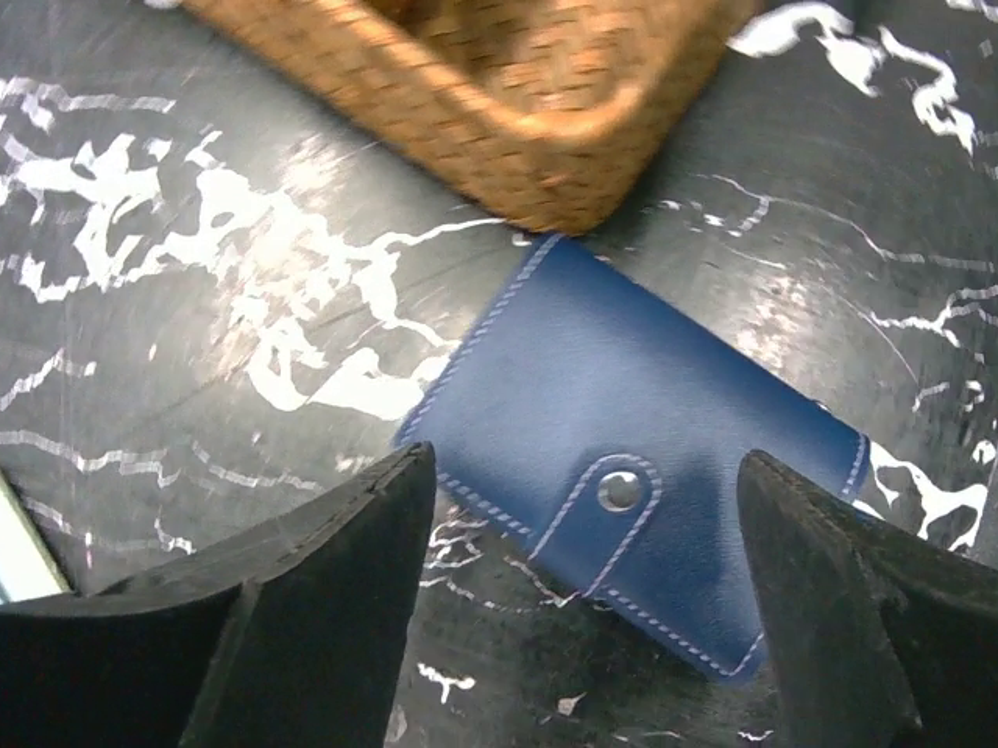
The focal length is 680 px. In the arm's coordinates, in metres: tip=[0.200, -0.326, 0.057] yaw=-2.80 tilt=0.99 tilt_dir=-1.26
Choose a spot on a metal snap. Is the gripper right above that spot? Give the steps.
Metal snap: pixel (621, 493)
Spot straight below the gripper: (581, 460)
Error right in the image ≈ 0.009 m
Error up in the image ≈ -0.007 m
Image right, in the arm's axes = (cos(yaw), sin(yaw)) = (cos(-2.80), sin(-2.80)) = (-0.942, -0.335)
Image up, in the arm's axes = (-sin(yaw), cos(yaw)) = (0.335, -0.942)
Move = error right × image right + error up × image up = 0.009 × (-0.942, -0.335) + (-0.007) × (0.335, -0.942) = (-0.011, 0.004) m
Goal = tip + move = (0.200, -0.326) + (-0.011, 0.004) = (0.189, -0.322) m
Length of the move = √((-0.011)² + 0.004²) = 0.012 m
Lined up (within 0.02 m)? 0.012 < 0.02, so yes
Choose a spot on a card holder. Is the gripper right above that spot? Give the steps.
Card holder: pixel (632, 421)
Spot straight below the gripper: (581, 460)
Error right in the image ≈ 0.012 m
Error up in the image ≈ 0.010 m
Image right, in the arm's axes = (cos(yaw), sin(yaw)) = (cos(-2.80), sin(-2.80)) = (-0.942, -0.335)
Image up, in the arm's axes = (-sin(yaw), cos(yaw)) = (0.335, -0.942)
Move = error right × image right + error up × image up = 0.012 × (-0.942, -0.335) + 0.010 × (0.335, -0.942) = (-0.008, -0.013) m
Goal = tip + move = (0.200, -0.326) + (-0.008, -0.013) = (0.192, -0.339) m
Length of the move = √((-0.008)² + (-0.013)²) = 0.015 m
Lined up (within 0.02 m)? 0.015 < 0.02, so yes
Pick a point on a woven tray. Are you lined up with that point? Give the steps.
Woven tray: pixel (538, 94)
Spot straight below the gripper: (581, 460)
Error right in the image ≈ -0.013 m
Error up in the image ≈ 0.109 m
Image right, in the arm's axes = (cos(yaw), sin(yaw)) = (cos(-2.80), sin(-2.80)) = (-0.942, -0.335)
Image up, in the arm's axes = (-sin(yaw), cos(yaw)) = (0.335, -0.942)
Move = error right × image right + error up × image up = -0.013 × (-0.942, -0.335) + 0.109 × (0.335, -0.942) = (0.049, -0.098) m
Goal = tip + move = (0.200, -0.326) + (0.049, -0.098) = (0.249, -0.424) m
Length of the move = √(0.049² + (-0.098)²) = 0.110 m
Lined up (within 0.02 m)? 0.110 ≥ 0.02, so no
